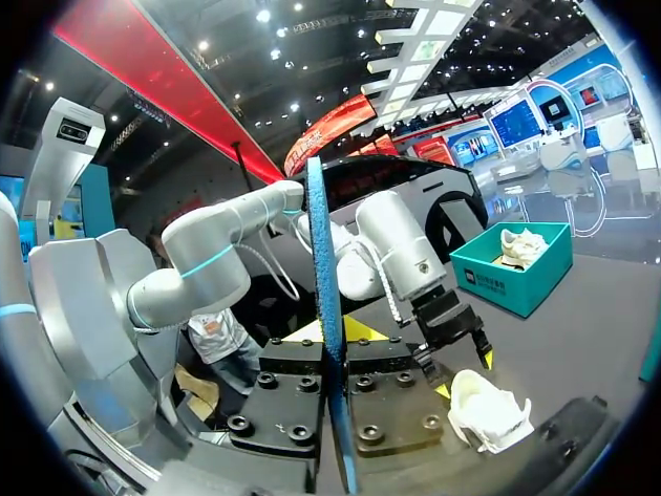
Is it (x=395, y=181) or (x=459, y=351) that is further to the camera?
(x=395, y=181)

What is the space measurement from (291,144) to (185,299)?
7735 mm

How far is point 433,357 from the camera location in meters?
0.488

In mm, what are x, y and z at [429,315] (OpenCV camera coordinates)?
(149, 103, 303)

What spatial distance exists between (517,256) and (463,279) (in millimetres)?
224

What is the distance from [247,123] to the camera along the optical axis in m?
5.564

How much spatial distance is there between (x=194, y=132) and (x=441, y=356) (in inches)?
264.02

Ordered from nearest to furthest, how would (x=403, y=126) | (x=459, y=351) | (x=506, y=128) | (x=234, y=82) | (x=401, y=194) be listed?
(x=459, y=351) → (x=401, y=194) → (x=234, y=82) → (x=506, y=128) → (x=403, y=126)

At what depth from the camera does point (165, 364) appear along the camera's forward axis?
1.235 ft

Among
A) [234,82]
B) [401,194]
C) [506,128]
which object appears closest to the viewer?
[401,194]

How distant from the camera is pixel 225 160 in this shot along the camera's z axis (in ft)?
19.514

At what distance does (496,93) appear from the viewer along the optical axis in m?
5.476

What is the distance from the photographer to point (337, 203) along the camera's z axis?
271.1 cm

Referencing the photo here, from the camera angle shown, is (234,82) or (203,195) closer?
(234,82)

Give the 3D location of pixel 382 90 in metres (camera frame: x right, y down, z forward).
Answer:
(1.711, -5.214, 5.911)

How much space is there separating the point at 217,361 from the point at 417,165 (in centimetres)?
296.9

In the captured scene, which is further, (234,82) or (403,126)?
(403,126)

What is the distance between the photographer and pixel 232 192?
6191 mm

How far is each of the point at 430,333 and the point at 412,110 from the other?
865.4cm

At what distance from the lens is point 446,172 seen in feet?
8.543

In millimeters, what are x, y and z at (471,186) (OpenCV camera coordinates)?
(2030, -871, 2650)

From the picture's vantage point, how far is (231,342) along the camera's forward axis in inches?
47.68

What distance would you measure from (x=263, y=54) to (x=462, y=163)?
6.826 m
